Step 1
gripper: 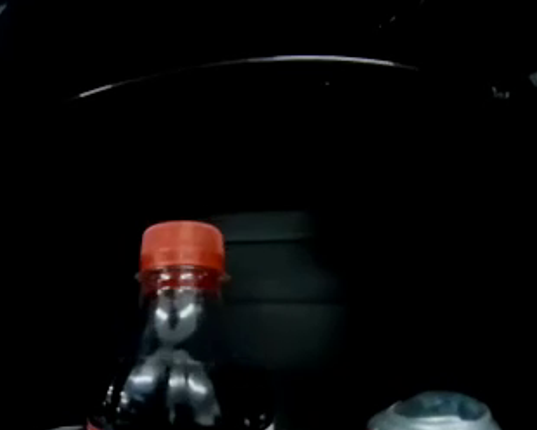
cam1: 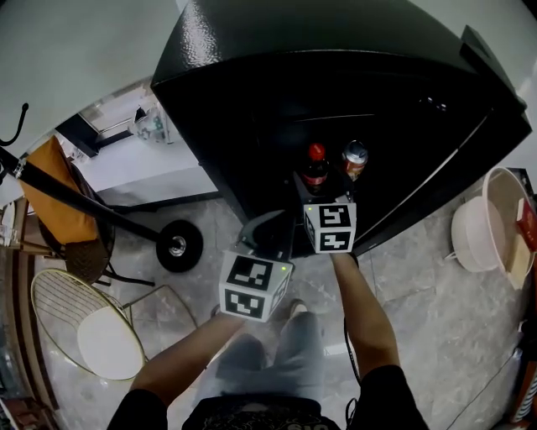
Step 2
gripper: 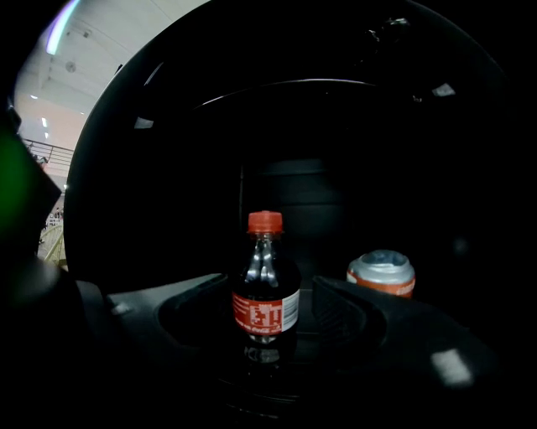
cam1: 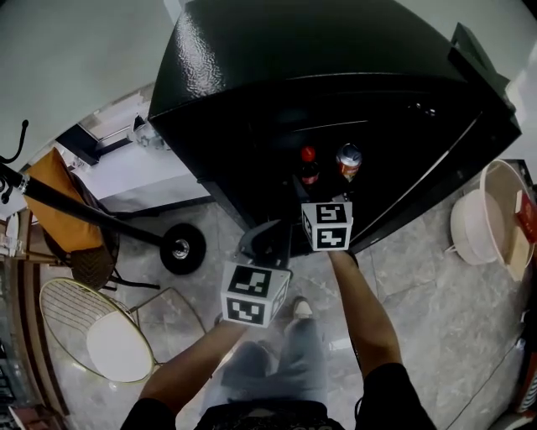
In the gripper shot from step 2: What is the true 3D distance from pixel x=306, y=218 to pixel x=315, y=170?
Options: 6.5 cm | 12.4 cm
12.4 cm
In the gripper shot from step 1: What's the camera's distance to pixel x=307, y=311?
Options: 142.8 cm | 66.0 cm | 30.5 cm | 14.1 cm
30.5 cm
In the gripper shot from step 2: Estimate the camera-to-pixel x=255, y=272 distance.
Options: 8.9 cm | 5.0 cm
8.9 cm
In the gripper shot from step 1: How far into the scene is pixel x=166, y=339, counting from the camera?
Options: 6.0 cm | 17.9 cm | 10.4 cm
6.0 cm
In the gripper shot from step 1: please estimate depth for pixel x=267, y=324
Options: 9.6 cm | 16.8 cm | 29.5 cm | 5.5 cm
29.5 cm
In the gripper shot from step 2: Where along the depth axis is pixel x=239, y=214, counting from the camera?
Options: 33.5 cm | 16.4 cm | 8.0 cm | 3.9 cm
33.5 cm
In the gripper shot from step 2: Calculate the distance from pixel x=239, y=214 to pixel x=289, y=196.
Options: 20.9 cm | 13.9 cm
13.9 cm
